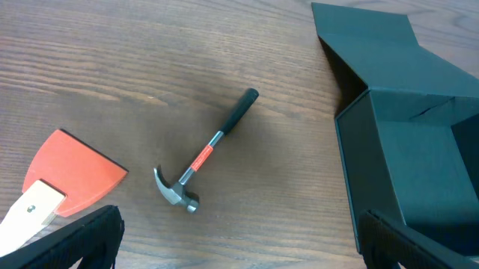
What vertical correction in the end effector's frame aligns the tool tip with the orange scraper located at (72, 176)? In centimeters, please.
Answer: Down: 8.3 centimeters.
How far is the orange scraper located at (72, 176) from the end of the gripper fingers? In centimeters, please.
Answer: Approx. 24.5 centimeters.
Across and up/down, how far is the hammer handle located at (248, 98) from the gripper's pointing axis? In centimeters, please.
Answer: Right: 1.0 centimeters; down: 3.0 centimeters.
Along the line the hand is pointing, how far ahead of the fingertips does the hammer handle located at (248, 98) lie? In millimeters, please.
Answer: Approx. 253 millimeters.
